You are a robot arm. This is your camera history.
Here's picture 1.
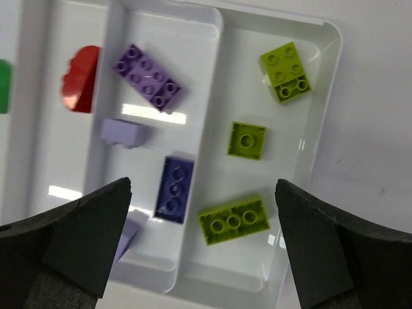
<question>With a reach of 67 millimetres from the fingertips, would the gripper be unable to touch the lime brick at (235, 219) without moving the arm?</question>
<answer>yes</answer>
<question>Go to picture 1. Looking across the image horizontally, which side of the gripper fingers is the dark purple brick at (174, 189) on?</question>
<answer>left</answer>
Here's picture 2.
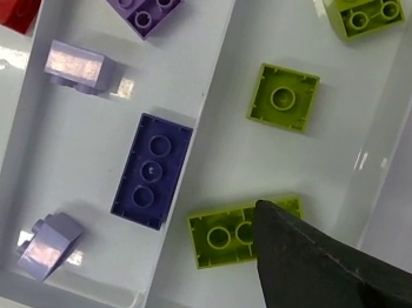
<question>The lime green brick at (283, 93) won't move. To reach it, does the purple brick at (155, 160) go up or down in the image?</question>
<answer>up</answer>
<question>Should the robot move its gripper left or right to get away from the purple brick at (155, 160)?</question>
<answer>left</answer>
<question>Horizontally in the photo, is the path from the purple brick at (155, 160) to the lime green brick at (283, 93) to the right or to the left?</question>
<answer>right</answer>
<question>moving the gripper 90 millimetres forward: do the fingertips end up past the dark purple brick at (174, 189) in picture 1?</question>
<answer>yes</answer>
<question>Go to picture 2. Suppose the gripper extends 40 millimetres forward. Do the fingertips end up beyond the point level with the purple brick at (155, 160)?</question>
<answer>no</answer>
